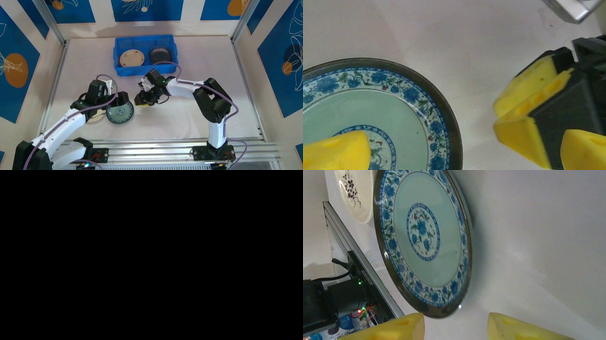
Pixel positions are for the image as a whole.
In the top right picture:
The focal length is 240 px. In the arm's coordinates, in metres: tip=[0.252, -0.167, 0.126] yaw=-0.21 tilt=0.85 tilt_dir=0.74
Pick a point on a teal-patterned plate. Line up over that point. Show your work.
Teal-patterned plate: at (401, 122)
Where the gripper would land: (388, 124)
Gap right in the picture ≈ 0.009 m
Gap up in the picture ≈ 0.002 m
Picture right, in the arm's axes = (cos(yaw), sin(yaw)) = (cos(-0.21), sin(-0.21)) = (0.978, -0.208)
Picture up, in the arm's axes = (-sin(yaw), cos(yaw)) = (0.208, 0.978)
Move = gap right * picture right + gap up * picture up = 0.009 * (0.978, -0.208) + 0.002 * (0.208, 0.978) = (0.009, 0.000) m
Target = tip + move = (0.252, -0.167) + (0.009, 0.000) = (0.261, -0.167) m
Length of the move = sqrt(0.009^2 + 0.000^2) = 0.009 m
Lined up to begin with (within 0.02 m)? 0.009 < 0.02, so yes
